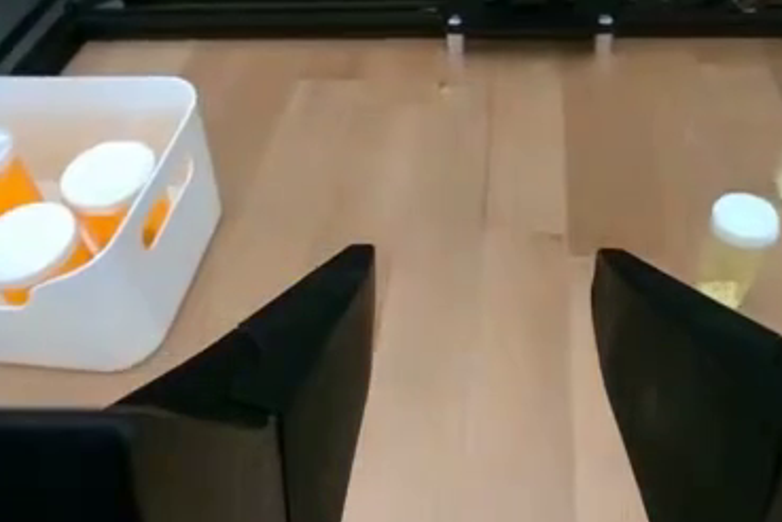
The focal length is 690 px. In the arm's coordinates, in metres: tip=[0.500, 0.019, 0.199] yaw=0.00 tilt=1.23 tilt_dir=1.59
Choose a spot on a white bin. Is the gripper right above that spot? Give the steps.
White bin: pixel (92, 323)
Where the gripper would land: below the image
Offset right in the image ≈ -0.168 m
Offset up in the image ≈ 0.116 m
Image right, in the arm's axes = (cos(yaw), sin(yaw)) = (cos(0.00), sin(0.00)) = (1.000, 0.000)
Image up, in the arm's axes = (-sin(yaw), cos(yaw)) = (0.000, 1.000)
Move = offset right · image right + offset up · image up = -0.168 · (1.000, 0.000) + 0.116 · (0.000, 1.000) = (-0.168, 0.116) m
Target = tip + move = (0.500, 0.019) + (-0.168, 0.116) = (0.332, 0.135) m
Length of the move = √((-0.168)² + 0.116²) = 0.204 m
Lined up (within 0.02 m)? 0.204 ≥ 0.02, so no
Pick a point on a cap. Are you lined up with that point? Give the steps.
Cap: pixel (747, 228)
Where the gripper would land: below the image
Offset right in the image ≈ 0.117 m
Offset up in the image ≈ 0.134 m
Image right, in the arm's axes = (cos(yaw), sin(yaw)) = (cos(0.00), sin(0.00)) = (1.000, 0.000)
Image up, in the arm's axes = (-sin(yaw), cos(yaw)) = (0.000, 1.000)
Move = offset right · image right + offset up · image up = 0.117 · (1.000, 0.000) + 0.134 · (0.000, 1.000) = (0.117, 0.134) m
Target = tip + move = (0.500, 0.019) + (0.117, 0.134) = (0.617, 0.153) m
Length of the move = √(0.117² + 0.134²) = 0.178 m
Lined up (within 0.02 m)? 0.178 ≥ 0.02, so no
